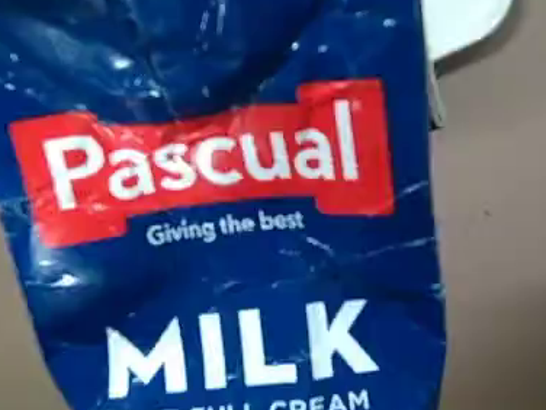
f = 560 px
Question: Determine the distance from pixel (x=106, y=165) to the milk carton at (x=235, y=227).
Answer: Roughly 20 mm.

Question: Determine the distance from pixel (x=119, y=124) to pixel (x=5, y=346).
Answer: Roughly 448 mm.

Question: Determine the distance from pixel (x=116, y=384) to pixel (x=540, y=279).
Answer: Roughly 304 mm.

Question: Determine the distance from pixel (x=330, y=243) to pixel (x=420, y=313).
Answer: Roughly 18 mm.

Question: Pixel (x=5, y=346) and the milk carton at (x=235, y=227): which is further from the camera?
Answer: Pixel (x=5, y=346).

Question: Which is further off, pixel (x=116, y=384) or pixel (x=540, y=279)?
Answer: Pixel (x=540, y=279).

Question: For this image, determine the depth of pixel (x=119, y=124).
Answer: Roughly 80 mm.

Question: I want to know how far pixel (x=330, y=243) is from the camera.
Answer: Roughly 83 mm.

